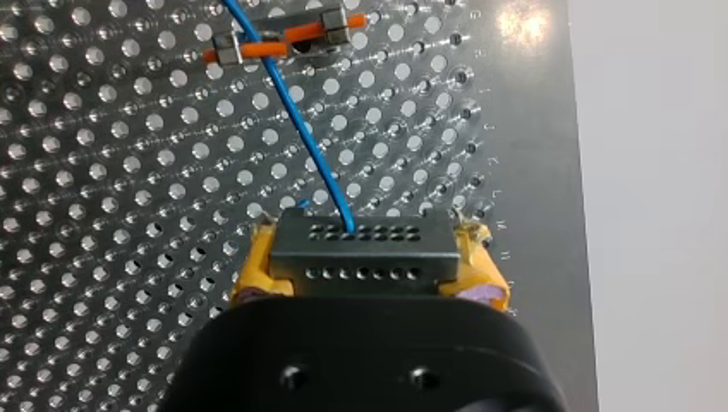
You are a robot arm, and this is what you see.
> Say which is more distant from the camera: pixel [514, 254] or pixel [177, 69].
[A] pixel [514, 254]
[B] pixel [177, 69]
[A] pixel [514, 254]
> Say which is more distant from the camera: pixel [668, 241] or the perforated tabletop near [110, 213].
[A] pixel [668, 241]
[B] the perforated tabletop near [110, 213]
[A] pixel [668, 241]
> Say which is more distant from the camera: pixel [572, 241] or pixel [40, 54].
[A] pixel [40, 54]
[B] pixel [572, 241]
[B] pixel [572, 241]
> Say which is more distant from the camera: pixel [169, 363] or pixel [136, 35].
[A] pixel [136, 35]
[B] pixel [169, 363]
[B] pixel [169, 363]
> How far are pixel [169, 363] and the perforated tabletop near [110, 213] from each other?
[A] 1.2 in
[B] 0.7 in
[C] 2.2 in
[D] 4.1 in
[D] 4.1 in
